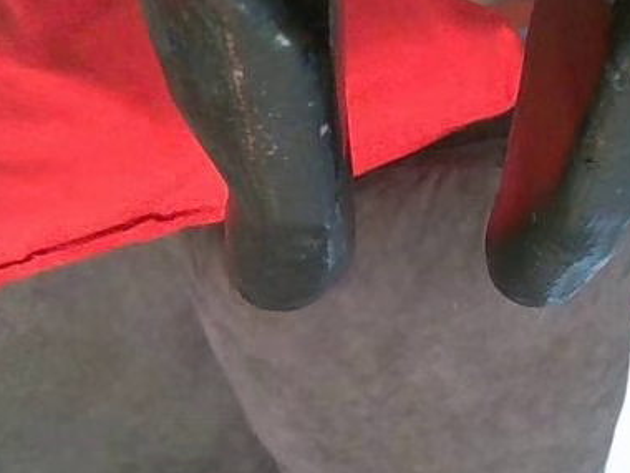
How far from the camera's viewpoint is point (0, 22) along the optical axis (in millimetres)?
294

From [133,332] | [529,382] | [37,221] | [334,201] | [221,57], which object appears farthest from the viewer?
[133,332]

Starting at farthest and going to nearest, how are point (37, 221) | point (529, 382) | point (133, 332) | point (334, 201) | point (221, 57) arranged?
point (133, 332), point (529, 382), point (37, 221), point (334, 201), point (221, 57)

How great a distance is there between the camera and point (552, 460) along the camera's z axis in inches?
17.02

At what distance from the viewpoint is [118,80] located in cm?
28.5

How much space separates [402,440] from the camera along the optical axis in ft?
1.297

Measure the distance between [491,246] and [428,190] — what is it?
0.234 m

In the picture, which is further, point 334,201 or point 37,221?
point 37,221

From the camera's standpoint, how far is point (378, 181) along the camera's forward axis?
344 mm

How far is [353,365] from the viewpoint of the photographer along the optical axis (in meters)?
0.358

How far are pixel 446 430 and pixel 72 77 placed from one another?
0.275m

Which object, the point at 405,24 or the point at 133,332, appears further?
the point at 133,332

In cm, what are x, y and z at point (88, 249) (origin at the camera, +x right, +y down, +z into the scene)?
(-10.5, 0.7, 31.6)

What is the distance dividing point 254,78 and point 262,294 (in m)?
0.047

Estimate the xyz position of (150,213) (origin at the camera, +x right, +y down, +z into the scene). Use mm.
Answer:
(-74, -10, 303)

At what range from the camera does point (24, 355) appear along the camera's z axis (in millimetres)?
456

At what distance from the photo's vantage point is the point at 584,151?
0.215 ft

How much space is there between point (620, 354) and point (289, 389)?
206mm

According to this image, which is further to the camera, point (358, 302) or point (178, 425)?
point (178, 425)

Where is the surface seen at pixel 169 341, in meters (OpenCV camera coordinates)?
(-0.103, 0.076, 0.475)

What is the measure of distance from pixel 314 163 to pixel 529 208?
0.034 m

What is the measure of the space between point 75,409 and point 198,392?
88 millimetres

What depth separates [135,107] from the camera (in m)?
0.284
